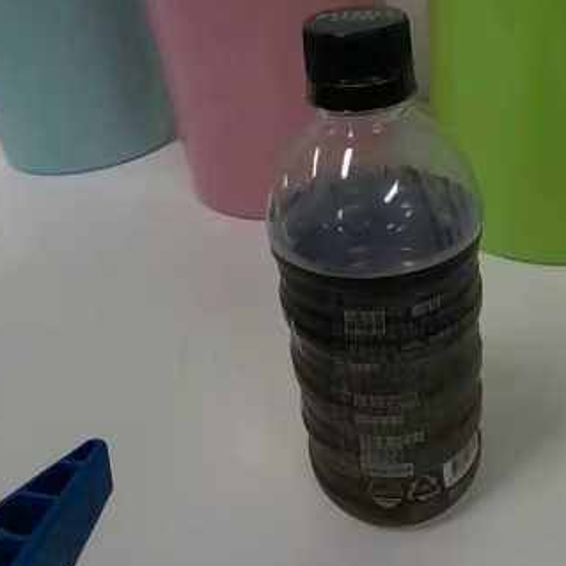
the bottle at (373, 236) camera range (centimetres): 19.8
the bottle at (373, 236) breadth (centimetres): 6.1
